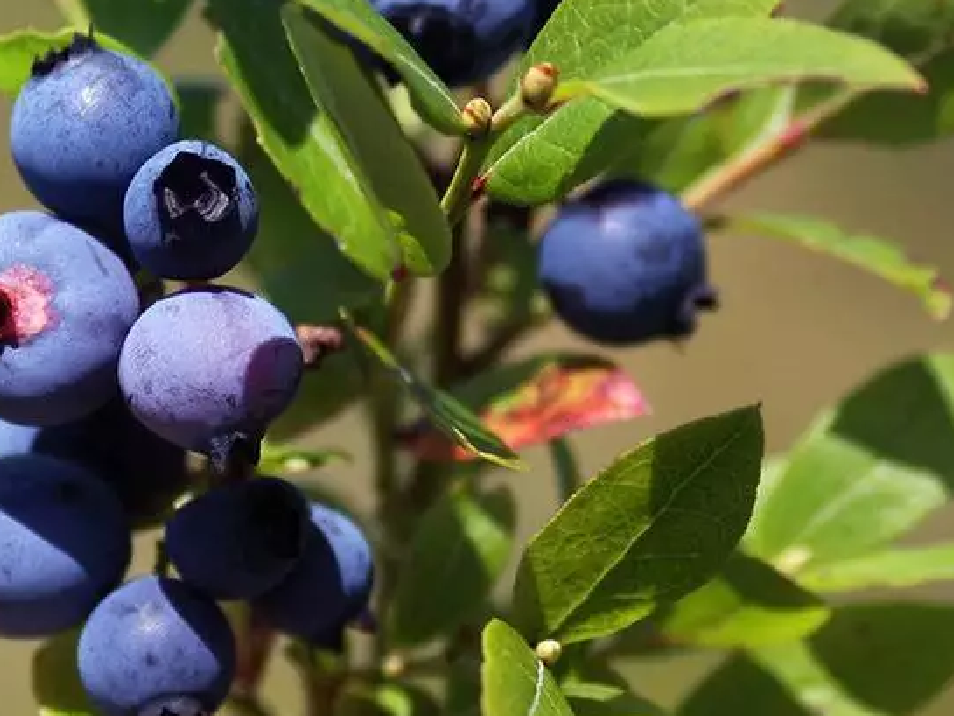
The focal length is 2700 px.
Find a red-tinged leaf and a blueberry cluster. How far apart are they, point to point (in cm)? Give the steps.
Red-tinged leaf: pixel (548, 408), depth ≈ 16.8 cm
Blueberry cluster: pixel (125, 410), depth ≈ 15.1 cm
Offset in the image plane ≈ 2.5 cm
Depth offset = 16.8 − 15.1 = 1.7 cm
Straight-line distance = √(offset in the image plane² + depth offset²) = √(2.5² + 1.7²) = 3.0 cm
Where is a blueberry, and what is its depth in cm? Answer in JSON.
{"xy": [25, 548], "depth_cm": 14.8}
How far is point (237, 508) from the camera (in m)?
0.15
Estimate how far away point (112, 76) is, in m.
0.14
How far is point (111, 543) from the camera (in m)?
0.15
